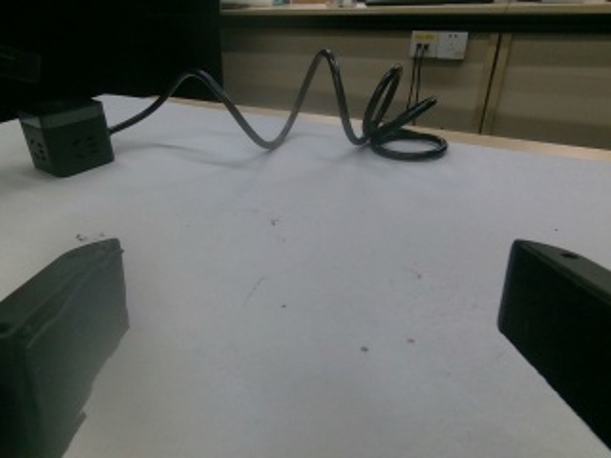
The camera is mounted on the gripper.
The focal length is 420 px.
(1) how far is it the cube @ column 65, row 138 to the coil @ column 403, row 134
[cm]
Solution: They're about 31.7 cm apart.
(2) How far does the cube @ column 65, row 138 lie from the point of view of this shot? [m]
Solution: It's 0.359 m away.
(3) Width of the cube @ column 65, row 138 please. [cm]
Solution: Probably around 7.2 cm.
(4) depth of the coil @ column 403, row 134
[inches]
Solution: Depth: 16.3 in.
